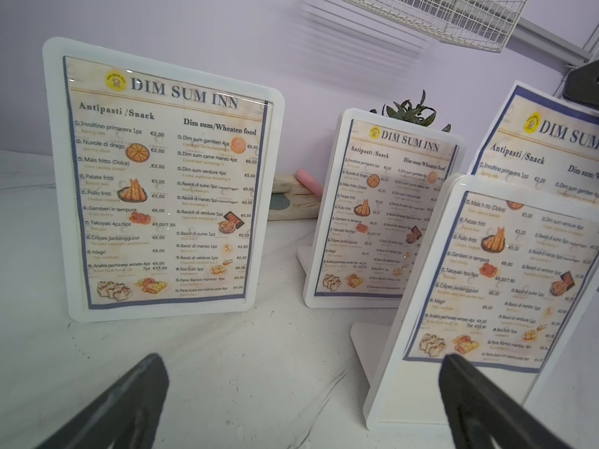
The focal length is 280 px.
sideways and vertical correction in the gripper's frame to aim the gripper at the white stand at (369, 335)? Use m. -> 0.075 m to the right; 0.183 m down
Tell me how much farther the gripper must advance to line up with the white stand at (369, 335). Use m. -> 0.171 m
